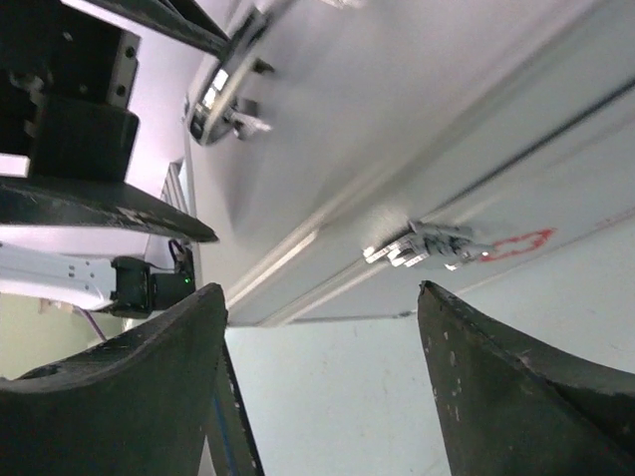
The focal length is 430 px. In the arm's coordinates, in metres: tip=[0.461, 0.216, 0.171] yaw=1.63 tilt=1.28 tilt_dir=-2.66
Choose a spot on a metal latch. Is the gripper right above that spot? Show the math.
Metal latch: pixel (435, 243)
Going straight down, the gripper lands at: (544, 301)
Offset right in the image ≈ 0.021 m (measured parallel to the ground, though from here the point appears left of the landing spot)
Offset up in the image ≈ 0.017 m
Image right, in the arm's axes = (cos(yaw), sin(yaw)) = (cos(1.63), sin(1.63)) = (-0.059, 0.998)
Image up, in the arm's axes = (-sin(yaw), cos(yaw)) = (-0.998, -0.059)
Move = offset right × image right + offset up × image up = 0.021 × (-0.059, 0.998) + 0.017 × (-0.998, -0.059) = (-0.018, 0.020) m
Goal = tip + move = (0.461, 0.216) + (-0.018, 0.020) = (0.443, 0.236) m
Length of the move = √((-0.018)² + 0.020²) = 0.027 m
Lined up (within 0.02 m)? 0.027 ≥ 0.02, so no
